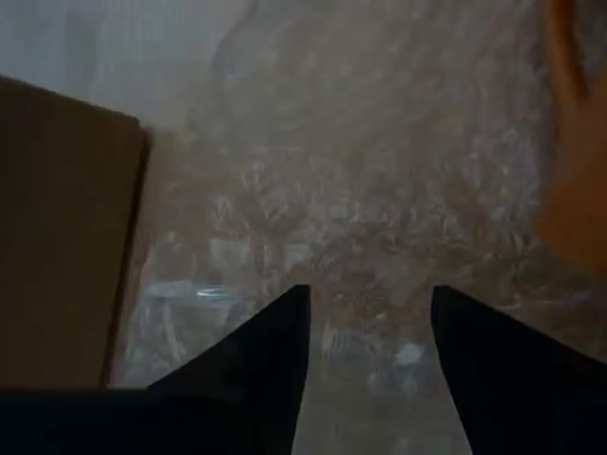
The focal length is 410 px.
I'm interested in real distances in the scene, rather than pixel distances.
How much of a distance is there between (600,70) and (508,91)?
24 mm

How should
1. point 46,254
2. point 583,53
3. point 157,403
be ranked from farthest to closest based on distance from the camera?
point 46,254 → point 583,53 → point 157,403

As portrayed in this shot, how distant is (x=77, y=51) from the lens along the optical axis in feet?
0.714

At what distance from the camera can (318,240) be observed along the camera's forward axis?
0.148 metres

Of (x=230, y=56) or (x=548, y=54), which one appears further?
(x=230, y=56)

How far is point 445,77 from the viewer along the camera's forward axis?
0.424ft

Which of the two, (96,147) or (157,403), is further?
(96,147)

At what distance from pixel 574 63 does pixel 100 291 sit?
19.1 cm

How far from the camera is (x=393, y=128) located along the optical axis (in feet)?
0.448

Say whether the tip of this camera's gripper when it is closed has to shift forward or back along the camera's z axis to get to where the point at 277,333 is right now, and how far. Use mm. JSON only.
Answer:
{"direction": "back", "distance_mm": 33}

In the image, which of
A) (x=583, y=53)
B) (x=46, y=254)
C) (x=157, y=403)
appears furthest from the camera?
(x=46, y=254)

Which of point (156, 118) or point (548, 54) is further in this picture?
point (156, 118)

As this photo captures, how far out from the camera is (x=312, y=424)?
0.475 ft

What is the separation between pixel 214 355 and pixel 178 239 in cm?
11.8

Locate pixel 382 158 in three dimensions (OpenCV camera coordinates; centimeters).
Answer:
(2.7, -2.3, 13.8)

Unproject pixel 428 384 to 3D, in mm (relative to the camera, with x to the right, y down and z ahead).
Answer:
(40, 50, 127)

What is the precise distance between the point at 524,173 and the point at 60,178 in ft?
0.519

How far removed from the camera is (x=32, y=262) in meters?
0.152

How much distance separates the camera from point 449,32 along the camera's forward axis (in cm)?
12.9

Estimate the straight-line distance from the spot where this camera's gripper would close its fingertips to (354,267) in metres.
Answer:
0.033

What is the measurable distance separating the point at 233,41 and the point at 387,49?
67 mm

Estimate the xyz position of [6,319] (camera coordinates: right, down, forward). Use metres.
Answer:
(-0.103, 0.032, 0.148)

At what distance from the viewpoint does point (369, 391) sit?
0.446 ft

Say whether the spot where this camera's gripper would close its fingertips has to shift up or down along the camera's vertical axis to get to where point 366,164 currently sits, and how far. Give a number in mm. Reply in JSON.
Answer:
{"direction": "up", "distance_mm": 42}

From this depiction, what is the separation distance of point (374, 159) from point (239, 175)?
0.185 feet

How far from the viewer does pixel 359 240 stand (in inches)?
5.53

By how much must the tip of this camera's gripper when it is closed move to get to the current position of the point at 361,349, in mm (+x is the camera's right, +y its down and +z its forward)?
(2, 22, 30)
